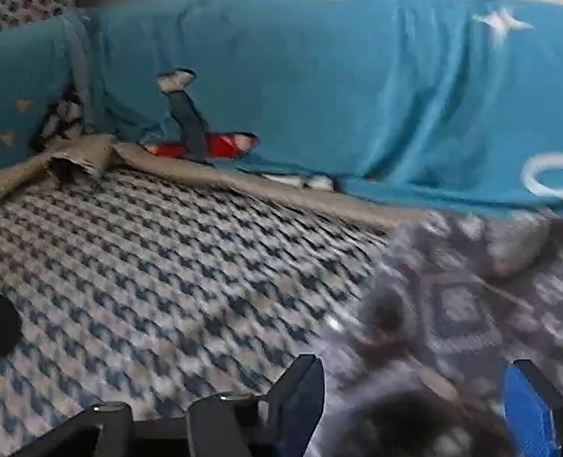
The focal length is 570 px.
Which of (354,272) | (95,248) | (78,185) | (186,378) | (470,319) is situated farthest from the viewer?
(78,185)

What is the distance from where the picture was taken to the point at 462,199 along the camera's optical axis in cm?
41.4

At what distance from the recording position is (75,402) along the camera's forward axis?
11.88 inches

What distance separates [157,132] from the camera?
2.018 feet

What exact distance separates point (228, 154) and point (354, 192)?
0.521 feet

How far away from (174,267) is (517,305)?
256mm

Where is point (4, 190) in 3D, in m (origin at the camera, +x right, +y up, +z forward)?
(-0.285, 0.038, 0.536)

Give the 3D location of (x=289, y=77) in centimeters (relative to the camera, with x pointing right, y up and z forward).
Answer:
(0.5, 13.4, 50.5)

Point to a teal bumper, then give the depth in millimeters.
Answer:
[411, 102], 434 millimeters

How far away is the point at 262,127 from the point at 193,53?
12.1cm

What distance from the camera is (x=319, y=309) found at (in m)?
0.351

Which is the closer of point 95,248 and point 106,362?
point 106,362

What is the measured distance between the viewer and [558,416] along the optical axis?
0.282 ft

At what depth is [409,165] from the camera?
442mm

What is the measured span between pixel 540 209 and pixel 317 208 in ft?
0.558

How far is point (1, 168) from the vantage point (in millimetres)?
595

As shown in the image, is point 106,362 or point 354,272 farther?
point 354,272

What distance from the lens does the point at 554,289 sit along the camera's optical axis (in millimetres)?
231
